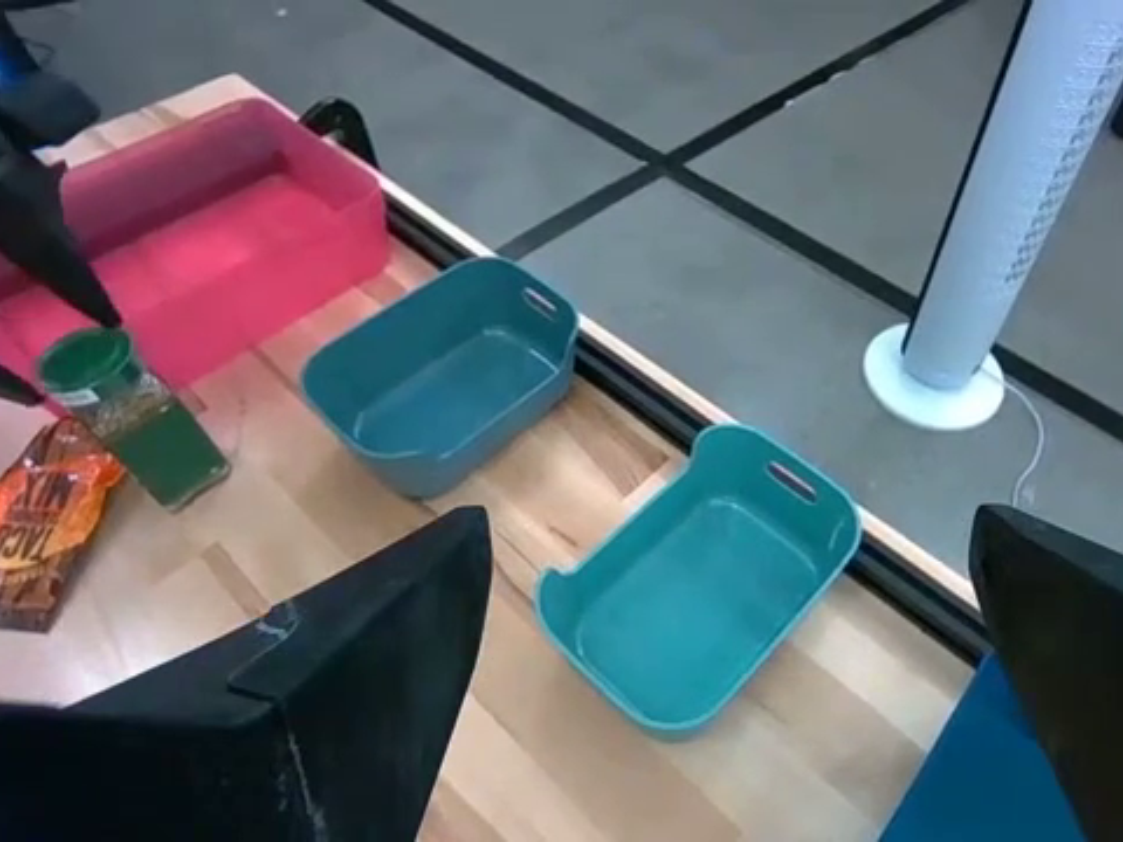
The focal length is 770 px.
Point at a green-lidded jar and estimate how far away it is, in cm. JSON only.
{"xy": [141, 422], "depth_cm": 40.2}
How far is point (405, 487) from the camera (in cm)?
43.8
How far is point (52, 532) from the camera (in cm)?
42.6
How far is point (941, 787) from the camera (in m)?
0.348
